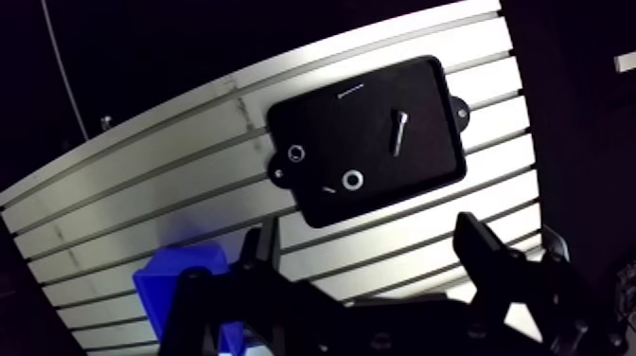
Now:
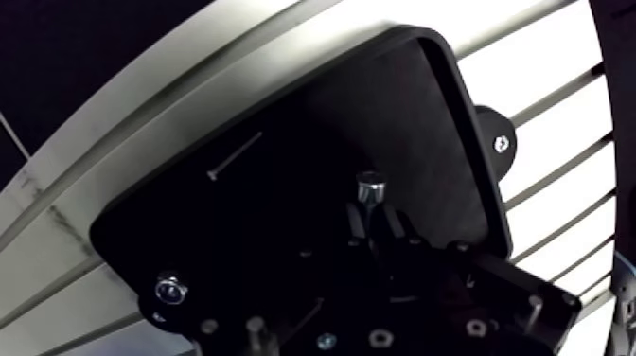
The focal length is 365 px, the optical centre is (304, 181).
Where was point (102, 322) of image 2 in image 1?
[231, 180]
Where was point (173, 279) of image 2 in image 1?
[300, 147]
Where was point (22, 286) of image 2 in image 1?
[181, 148]
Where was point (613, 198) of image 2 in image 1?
[534, 171]
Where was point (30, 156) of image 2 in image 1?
[239, 69]
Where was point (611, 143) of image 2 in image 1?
[529, 134]
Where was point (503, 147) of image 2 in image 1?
[462, 115]
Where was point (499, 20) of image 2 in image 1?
[467, 61]
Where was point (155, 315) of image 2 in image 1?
[277, 173]
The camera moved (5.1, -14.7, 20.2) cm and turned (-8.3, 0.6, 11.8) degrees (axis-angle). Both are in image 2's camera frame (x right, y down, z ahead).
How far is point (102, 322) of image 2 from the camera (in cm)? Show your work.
In image 1: (231, 180)
Lens distortion: too large to triangulate
Depth ≈ 22.0 cm
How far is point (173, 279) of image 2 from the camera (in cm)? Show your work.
In image 1: (300, 147)
Lens distortion: too large to triangulate
Depth ≈ 18.7 cm
